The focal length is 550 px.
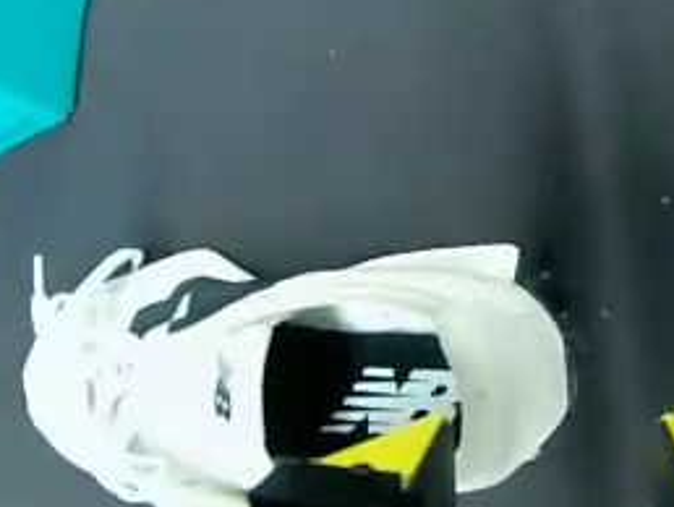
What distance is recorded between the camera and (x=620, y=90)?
0.22 m

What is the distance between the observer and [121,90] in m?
0.32

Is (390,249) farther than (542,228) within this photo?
Yes

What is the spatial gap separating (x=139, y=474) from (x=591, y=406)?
19.2cm

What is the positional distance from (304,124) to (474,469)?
0.616 feet

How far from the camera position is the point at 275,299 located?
0.18 m

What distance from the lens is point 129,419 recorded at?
193 mm

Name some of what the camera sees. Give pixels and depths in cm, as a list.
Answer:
- dark insole (353, 390): 21.3 cm
- white shoe (168, 380): 18.8 cm

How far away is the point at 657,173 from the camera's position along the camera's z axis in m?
0.21

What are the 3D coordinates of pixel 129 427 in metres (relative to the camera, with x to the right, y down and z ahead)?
(-0.083, 0.063, 0.192)

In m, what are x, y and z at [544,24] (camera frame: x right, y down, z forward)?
(0.092, -0.109, 0.231)

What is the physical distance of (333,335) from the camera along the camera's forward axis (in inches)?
8.77

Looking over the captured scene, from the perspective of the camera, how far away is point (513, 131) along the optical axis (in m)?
0.23

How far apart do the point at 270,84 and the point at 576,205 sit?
16.5cm

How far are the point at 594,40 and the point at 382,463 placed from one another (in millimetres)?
220

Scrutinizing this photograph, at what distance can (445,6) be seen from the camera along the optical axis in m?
0.25

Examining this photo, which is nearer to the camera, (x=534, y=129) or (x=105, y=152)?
(x=534, y=129)
